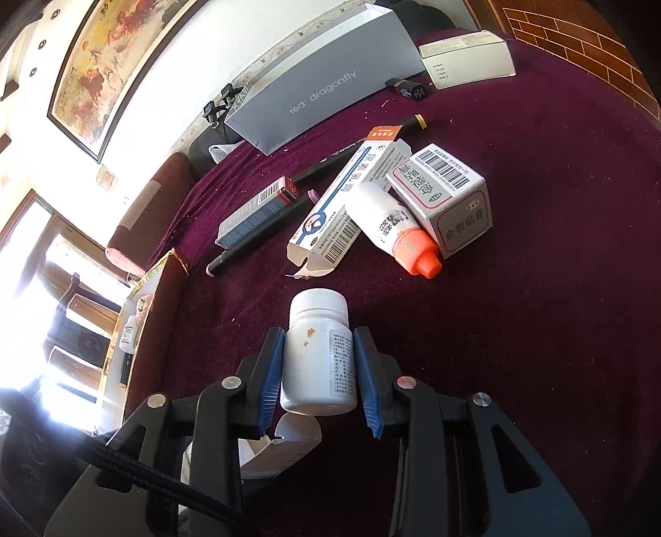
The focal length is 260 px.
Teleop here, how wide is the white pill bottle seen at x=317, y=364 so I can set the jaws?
Around 29 mm.
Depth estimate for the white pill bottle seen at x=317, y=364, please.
Around 96 mm.
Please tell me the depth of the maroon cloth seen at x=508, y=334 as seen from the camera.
Around 82 mm.
